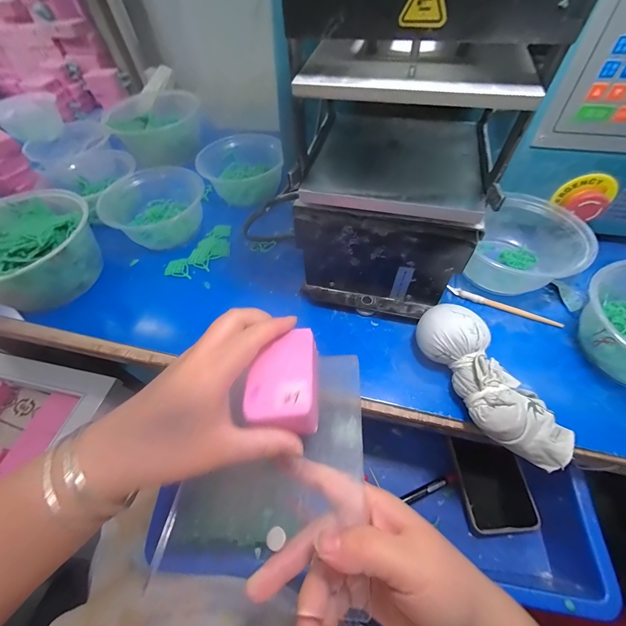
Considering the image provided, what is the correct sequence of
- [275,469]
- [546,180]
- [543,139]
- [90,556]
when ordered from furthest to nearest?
[90,556] > [546,180] > [543,139] > [275,469]

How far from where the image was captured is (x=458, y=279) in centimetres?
35.6

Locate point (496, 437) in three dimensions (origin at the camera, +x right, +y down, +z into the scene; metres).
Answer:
(0.148, 0.101, 0.233)

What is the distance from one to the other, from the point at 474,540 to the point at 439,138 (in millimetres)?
419

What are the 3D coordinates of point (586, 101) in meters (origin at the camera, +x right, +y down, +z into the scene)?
(0.259, -0.200, 0.273)

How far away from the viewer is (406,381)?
0.941 feet

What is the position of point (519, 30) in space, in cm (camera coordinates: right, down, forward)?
(9.7, -13.3, 13.5)

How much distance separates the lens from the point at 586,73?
0.857 feet

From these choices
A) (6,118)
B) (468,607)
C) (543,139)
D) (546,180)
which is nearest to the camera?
(468,607)

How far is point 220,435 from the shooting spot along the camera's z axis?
0.569 feet

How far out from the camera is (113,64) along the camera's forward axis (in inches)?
27.04

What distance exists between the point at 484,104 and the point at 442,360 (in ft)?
0.648

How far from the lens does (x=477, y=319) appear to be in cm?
26.9

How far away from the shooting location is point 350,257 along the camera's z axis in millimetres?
288

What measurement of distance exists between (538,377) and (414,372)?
11.9 cm

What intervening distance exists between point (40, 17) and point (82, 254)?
2.277ft

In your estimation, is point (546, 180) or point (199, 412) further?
point (546, 180)

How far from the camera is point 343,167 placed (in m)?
0.244

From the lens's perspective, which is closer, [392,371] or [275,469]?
[275,469]

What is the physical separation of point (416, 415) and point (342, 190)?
21.1 cm

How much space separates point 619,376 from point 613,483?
87.4cm

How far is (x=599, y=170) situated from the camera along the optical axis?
312 millimetres
